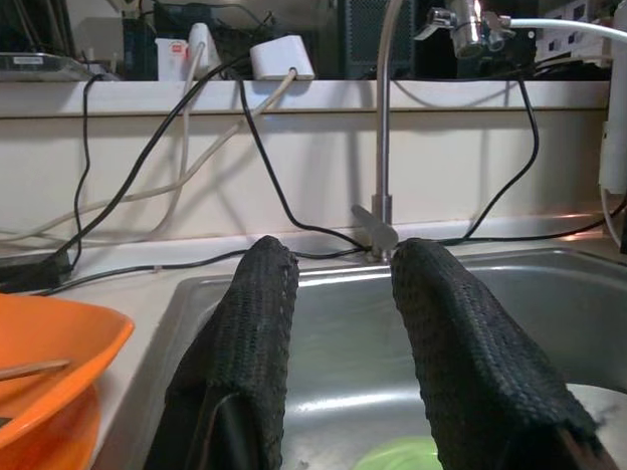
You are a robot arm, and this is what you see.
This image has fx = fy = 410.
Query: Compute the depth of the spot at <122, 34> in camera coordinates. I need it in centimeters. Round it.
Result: The camera is 52 centimeters from the spot at <122, 34>.
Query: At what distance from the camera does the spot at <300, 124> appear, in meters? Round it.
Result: I'd say 0.54 meters.
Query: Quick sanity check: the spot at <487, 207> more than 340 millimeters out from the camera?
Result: yes
